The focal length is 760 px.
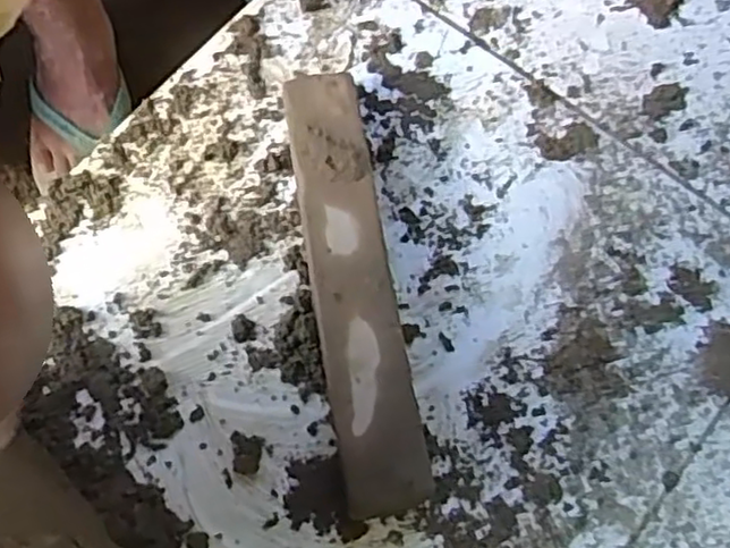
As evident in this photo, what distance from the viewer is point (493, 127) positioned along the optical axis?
2.053 ft

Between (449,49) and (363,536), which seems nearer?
(363,536)

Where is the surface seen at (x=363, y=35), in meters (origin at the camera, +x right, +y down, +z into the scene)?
(-0.002, -0.202, 0.654)

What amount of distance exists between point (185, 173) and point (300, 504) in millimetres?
273

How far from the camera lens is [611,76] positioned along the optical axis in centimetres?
64.5

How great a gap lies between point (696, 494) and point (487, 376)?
0.16 meters

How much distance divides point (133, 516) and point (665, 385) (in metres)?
0.39

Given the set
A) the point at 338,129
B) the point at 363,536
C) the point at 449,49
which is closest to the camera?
the point at 363,536

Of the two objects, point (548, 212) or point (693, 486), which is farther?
point (548, 212)

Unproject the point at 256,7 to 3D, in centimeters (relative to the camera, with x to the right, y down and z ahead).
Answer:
(-9.3, -23.0, 66.2)

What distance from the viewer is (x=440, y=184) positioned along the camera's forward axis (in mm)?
605

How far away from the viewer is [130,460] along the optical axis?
53.2 centimetres

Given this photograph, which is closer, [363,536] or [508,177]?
[363,536]

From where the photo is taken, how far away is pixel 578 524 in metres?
0.52

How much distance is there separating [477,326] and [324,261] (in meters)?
0.12

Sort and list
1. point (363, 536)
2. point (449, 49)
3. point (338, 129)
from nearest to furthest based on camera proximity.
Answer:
point (363, 536)
point (338, 129)
point (449, 49)

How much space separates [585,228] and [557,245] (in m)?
0.03

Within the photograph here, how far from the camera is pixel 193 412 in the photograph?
544 millimetres

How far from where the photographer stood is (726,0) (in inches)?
26.42

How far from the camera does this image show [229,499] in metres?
0.52

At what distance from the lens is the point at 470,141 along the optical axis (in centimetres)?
61.9

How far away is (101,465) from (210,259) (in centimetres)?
16.9

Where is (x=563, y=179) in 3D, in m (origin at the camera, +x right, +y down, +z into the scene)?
(0.158, -0.075, 0.612)
